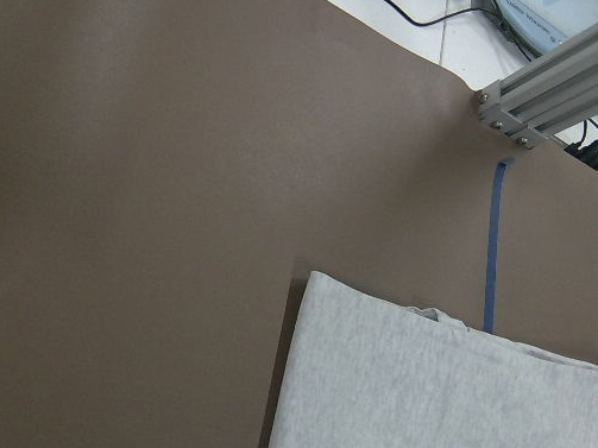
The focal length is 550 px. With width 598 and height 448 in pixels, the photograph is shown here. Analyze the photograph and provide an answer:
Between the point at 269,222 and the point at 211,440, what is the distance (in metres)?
0.132

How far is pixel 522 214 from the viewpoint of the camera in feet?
1.566

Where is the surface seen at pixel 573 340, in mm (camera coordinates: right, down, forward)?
(232, 99, 469)

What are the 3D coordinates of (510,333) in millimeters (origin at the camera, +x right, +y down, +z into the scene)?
(165, 85, 432)

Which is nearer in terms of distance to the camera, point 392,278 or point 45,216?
point 45,216

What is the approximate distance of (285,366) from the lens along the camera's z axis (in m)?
0.329

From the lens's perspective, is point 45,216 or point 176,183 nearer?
point 45,216

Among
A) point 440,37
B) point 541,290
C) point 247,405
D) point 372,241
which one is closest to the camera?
point 247,405

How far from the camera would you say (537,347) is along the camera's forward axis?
1.462 ft

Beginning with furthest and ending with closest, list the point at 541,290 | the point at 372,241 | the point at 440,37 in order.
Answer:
the point at 440,37, the point at 541,290, the point at 372,241

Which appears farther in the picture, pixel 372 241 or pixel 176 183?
pixel 372 241

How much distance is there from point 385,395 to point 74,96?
26.0 cm

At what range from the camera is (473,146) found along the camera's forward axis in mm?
469

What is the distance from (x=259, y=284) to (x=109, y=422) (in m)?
0.112

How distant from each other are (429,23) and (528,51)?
0.165 m

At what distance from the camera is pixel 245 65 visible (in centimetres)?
37.4

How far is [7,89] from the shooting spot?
0.293 m

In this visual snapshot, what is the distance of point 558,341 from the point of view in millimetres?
458

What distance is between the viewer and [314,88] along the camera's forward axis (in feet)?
1.312

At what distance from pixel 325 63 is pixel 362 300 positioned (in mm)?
178

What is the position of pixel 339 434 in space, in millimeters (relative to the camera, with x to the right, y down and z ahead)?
(24, 126, 333)

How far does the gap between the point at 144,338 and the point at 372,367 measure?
0.478ft

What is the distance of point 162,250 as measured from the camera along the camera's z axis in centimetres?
31.1
